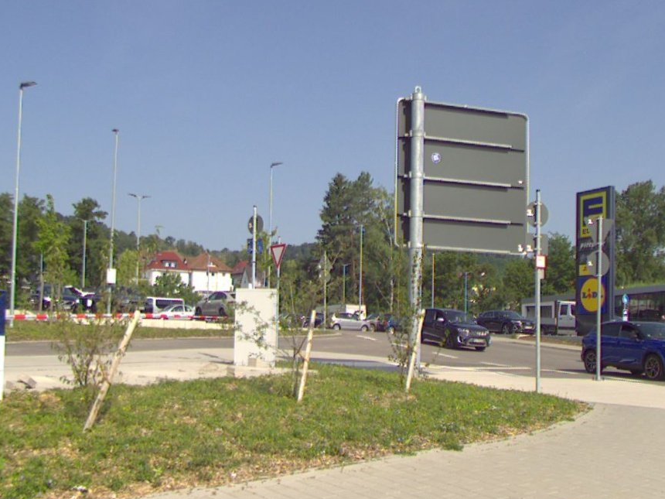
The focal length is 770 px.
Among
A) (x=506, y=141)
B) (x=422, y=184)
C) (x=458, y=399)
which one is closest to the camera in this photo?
(x=458, y=399)

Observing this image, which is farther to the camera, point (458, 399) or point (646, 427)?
point (458, 399)

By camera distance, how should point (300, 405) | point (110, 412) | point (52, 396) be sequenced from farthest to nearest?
point (300, 405), point (52, 396), point (110, 412)

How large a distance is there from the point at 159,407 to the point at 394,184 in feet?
29.2

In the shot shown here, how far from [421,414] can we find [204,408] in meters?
2.46

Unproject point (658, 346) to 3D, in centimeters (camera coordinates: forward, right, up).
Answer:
(2149, 882, -258)

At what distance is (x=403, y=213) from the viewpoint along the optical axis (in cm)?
1564

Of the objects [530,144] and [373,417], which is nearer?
[373,417]

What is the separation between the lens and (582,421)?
9.21m

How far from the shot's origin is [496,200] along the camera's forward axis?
54.1ft

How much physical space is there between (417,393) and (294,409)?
111 inches

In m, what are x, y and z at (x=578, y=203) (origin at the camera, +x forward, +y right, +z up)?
(44.75, 13.77, 2.45)

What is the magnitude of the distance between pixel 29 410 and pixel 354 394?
4.23 metres

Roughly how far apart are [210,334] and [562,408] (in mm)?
22133

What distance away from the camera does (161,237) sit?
6860 mm

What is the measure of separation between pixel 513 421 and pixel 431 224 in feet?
24.7

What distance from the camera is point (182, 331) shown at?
100ft

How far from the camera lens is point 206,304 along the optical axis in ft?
130

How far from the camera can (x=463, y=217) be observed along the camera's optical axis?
636 inches

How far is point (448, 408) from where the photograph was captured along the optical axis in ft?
30.8

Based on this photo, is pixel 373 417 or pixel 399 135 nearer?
pixel 373 417

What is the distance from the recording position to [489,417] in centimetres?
869

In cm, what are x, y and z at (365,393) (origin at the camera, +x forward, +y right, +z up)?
(1051, 44, -190)
